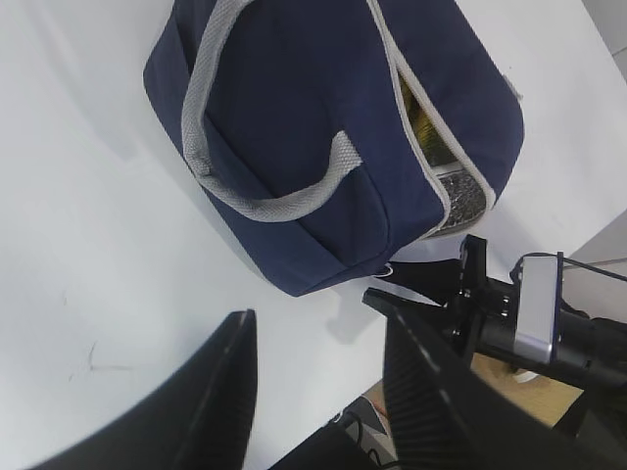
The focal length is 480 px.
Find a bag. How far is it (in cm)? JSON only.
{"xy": [347, 129], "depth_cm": 25.3}
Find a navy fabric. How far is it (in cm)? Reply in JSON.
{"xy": [304, 77], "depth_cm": 26.2}
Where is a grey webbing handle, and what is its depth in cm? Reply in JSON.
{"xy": [301, 203], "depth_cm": 27.9}
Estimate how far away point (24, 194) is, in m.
0.374
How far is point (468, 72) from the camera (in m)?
0.336
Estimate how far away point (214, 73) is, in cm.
27.3
